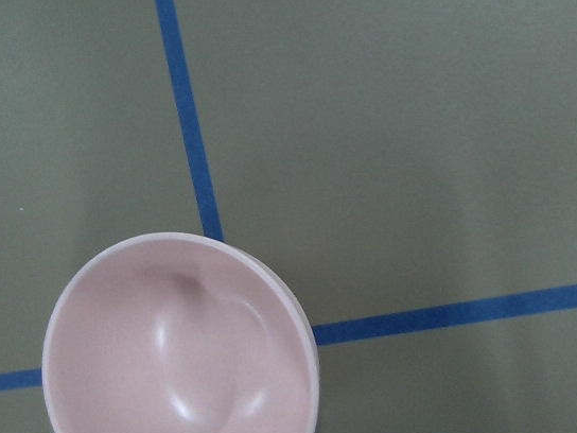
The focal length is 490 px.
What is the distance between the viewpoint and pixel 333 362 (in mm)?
236

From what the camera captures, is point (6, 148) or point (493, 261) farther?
point (6, 148)

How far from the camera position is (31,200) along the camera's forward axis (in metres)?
0.276

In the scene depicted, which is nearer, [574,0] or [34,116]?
[574,0]

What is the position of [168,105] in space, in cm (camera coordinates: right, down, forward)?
(-6.2, -5.7, 25.4)

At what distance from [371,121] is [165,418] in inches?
6.73

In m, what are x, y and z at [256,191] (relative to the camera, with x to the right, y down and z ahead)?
(-0.016, -0.012, 0.243)

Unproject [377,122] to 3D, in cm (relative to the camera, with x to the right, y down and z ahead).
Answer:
(4.1, -4.4, 22.8)

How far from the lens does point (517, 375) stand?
0.215m

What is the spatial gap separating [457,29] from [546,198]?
0.279 ft

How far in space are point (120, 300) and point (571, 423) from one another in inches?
8.16

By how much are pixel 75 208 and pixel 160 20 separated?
110 millimetres

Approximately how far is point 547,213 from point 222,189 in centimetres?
15.1

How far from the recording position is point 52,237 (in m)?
0.273

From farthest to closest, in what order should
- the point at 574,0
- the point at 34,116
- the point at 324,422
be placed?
1. the point at 34,116
2. the point at 324,422
3. the point at 574,0

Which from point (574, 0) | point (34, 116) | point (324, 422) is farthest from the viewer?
point (34, 116)

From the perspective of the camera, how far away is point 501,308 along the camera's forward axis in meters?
0.215

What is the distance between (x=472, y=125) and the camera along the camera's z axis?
0.714ft

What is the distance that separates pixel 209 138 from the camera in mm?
249

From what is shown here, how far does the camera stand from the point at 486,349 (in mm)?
218

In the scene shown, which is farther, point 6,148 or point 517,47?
point 6,148

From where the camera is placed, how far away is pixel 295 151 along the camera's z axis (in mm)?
238
